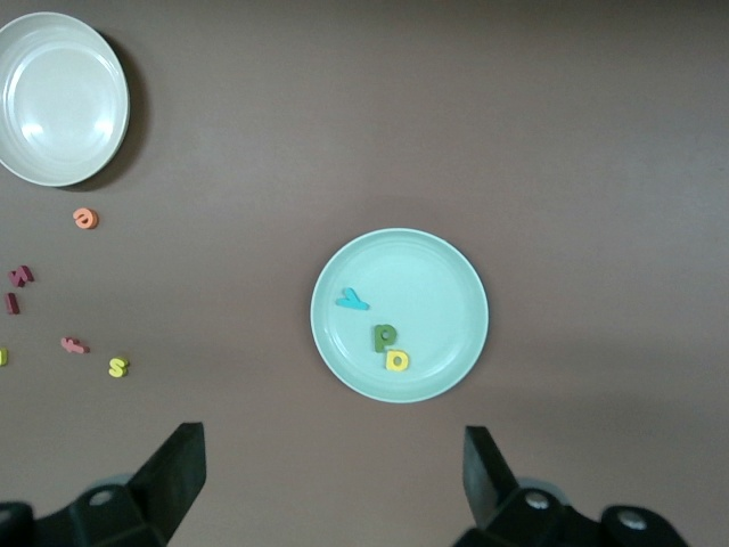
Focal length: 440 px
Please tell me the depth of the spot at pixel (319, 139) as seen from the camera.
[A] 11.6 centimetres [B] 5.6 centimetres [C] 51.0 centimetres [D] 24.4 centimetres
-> C
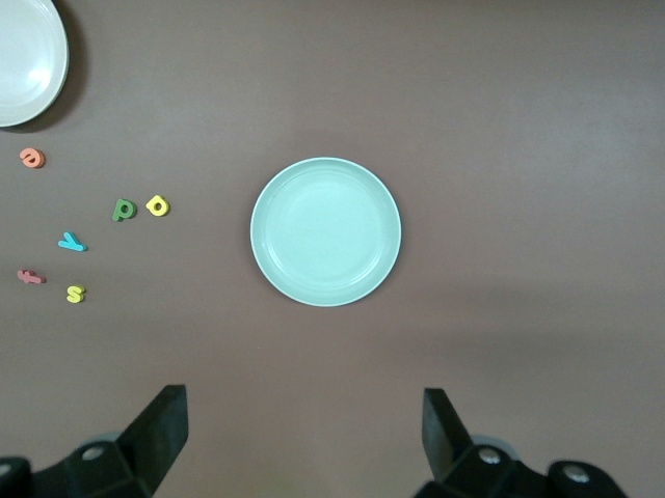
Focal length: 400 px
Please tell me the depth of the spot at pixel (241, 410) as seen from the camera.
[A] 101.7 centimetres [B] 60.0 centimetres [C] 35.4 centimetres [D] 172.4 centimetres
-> B
